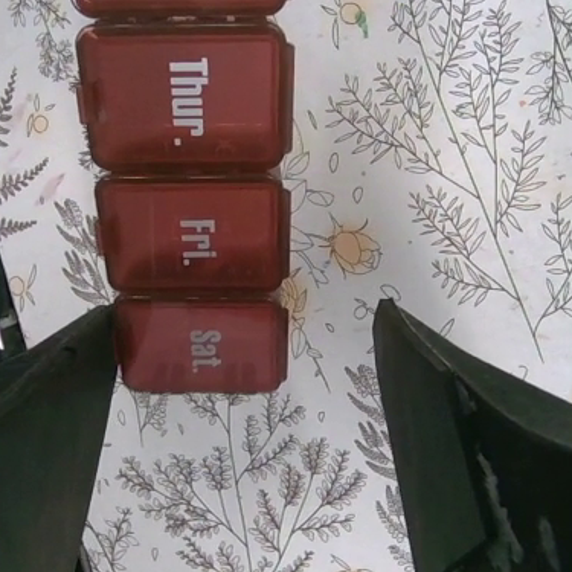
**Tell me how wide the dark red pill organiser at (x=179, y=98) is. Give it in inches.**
1.1 in

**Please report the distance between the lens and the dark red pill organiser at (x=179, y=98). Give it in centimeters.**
It's about 11.1 cm away.

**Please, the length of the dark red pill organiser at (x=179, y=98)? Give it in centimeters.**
Roughly 4.0 cm.

